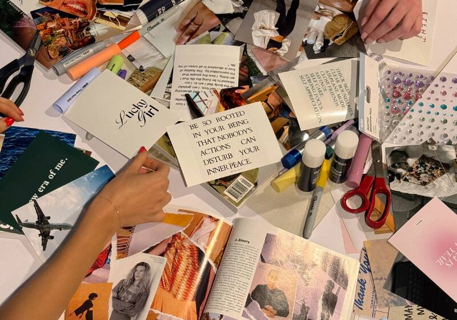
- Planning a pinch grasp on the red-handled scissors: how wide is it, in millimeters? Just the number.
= 68
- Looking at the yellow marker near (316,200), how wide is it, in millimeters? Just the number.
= 14
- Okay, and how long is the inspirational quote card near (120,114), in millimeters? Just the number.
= 149
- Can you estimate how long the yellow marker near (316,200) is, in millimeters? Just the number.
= 120
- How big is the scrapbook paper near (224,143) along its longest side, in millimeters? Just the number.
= 155
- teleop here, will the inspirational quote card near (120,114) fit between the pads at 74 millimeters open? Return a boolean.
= false
